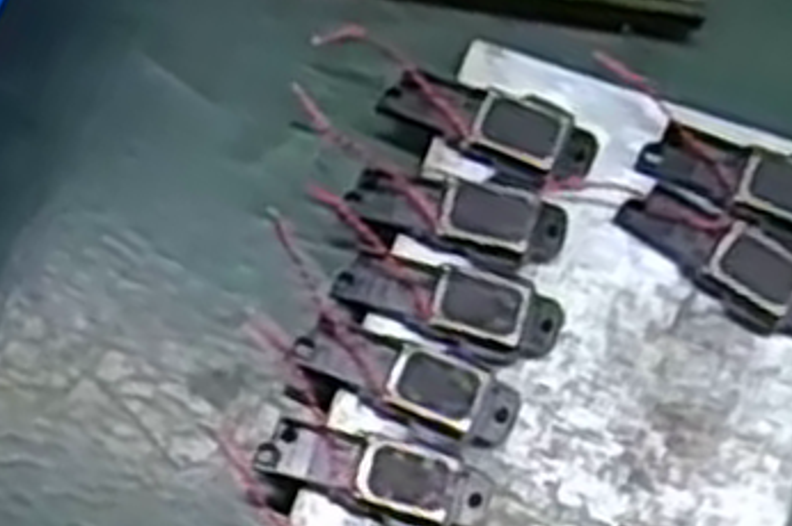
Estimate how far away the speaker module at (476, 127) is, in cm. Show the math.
Edges: (382, 95), (596, 159)
Physical size ≈ 4.1 cm
Apparent size = √((596 − 382)² + (159 − 95)²) = 223 px
Focal length ≈ 1640 px
Distance from the camera = focal length × physical size ÷ apparent size = 1640 × 4.1 ÷ 223 = 30.2 cm
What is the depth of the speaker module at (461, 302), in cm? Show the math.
Edges: (335, 276), (560, 333)
Physical size ≈ 4.1 cm
Apparent size = √((560 − 335)² + (333 − 276)²) = 232 px
Distance from the camera = focal length × physical size ÷ apparent size = 1640 × 4.1 ÷ 232 = 29.0 cm
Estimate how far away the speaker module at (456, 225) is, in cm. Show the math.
Edges: (352, 186), (564, 243)
Physical size ≈ 3.9 cm
Apparent size = √((564 − 352)² + (243 − 186)²) = 220 px
Distance from the camera = focal length × physical size ÷ apparent size = 1640 × 3.9 ÷ 220 = 29.1 cm
